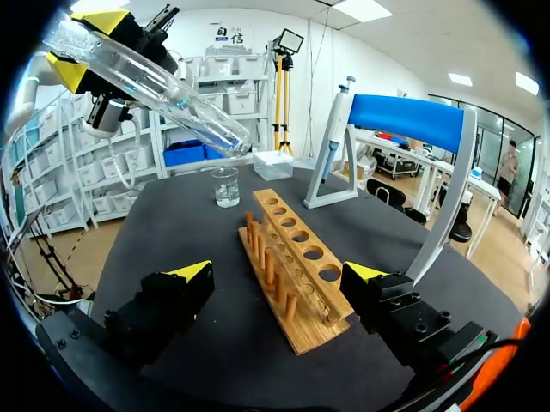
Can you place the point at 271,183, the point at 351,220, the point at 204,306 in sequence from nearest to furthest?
1. the point at 204,306
2. the point at 351,220
3. the point at 271,183

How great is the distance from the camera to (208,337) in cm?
15.7

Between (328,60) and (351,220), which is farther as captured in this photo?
(328,60)

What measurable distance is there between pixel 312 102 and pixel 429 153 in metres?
1.80

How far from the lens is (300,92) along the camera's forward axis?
7.375ft

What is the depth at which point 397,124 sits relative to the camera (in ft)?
0.73

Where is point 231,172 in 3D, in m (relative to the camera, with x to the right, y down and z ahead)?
(-0.115, -0.067, 0.430)

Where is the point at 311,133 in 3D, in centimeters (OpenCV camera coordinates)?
(50.7, -103.3, 263.7)

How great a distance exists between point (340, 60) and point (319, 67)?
1.696ft

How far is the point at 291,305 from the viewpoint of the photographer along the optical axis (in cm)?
15.6

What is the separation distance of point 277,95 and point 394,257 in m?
1.71

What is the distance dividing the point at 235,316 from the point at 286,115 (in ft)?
6.87

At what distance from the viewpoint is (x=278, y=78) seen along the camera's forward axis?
4.779 ft

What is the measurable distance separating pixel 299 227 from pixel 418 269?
0.19 meters

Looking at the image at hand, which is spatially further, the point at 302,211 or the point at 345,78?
the point at 345,78

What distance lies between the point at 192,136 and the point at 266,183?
1.92 meters

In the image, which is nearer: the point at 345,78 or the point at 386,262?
the point at 386,262

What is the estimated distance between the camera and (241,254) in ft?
0.96

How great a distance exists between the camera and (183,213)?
1.318 feet

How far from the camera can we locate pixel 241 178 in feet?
1.96

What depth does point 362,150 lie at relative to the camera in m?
3.03

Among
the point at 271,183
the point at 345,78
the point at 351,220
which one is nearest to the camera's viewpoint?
the point at 351,220

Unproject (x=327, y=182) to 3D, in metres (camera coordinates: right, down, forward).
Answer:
(0.158, -0.058, 0.567)
